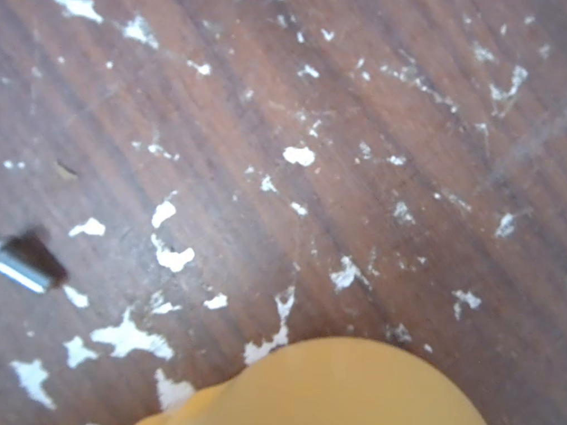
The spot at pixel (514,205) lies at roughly 8.6cm from the camera.
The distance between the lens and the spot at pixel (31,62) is 11.3cm.
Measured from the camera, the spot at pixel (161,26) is 10.3cm away.
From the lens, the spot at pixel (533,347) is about 8.8cm away.
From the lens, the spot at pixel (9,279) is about 12.1cm away.
